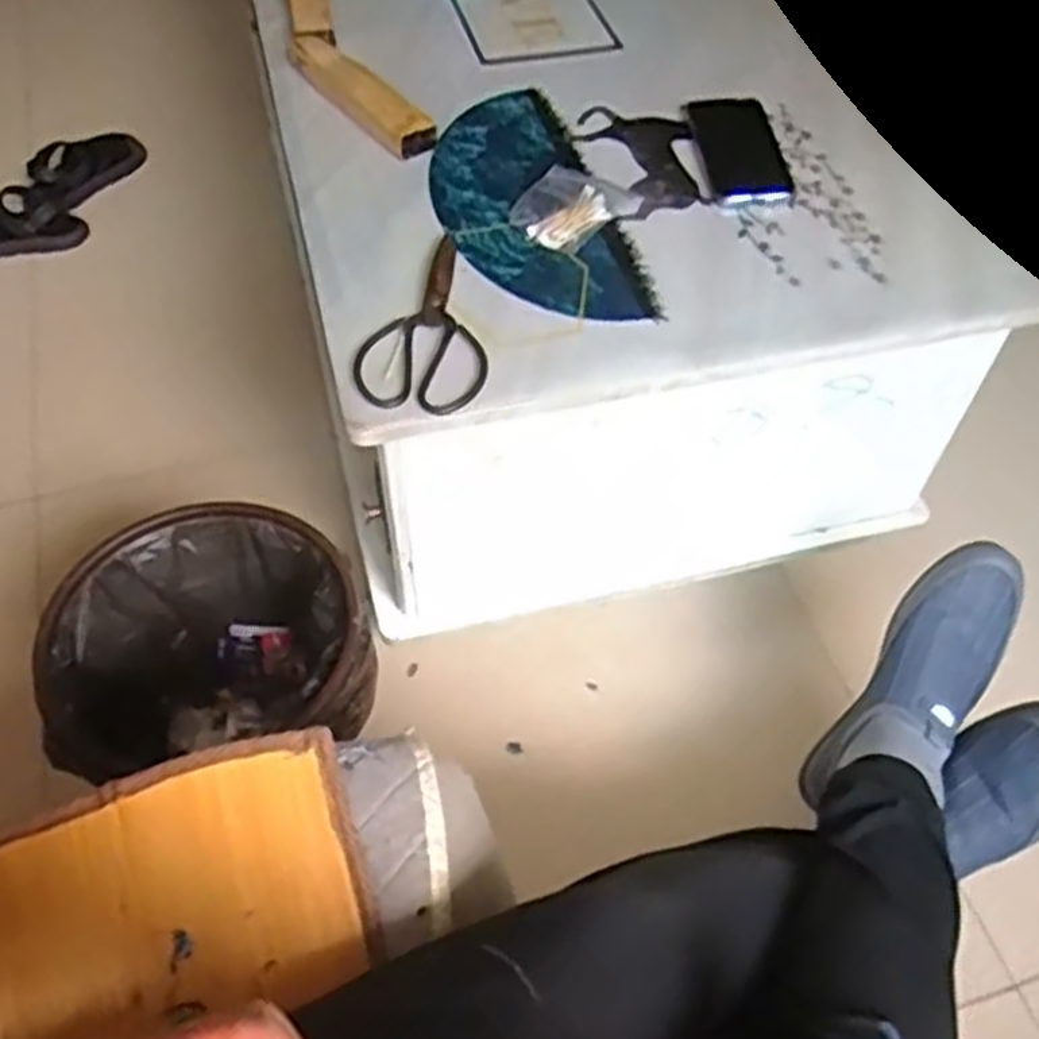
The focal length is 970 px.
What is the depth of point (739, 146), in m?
0.920
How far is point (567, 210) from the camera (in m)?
0.849
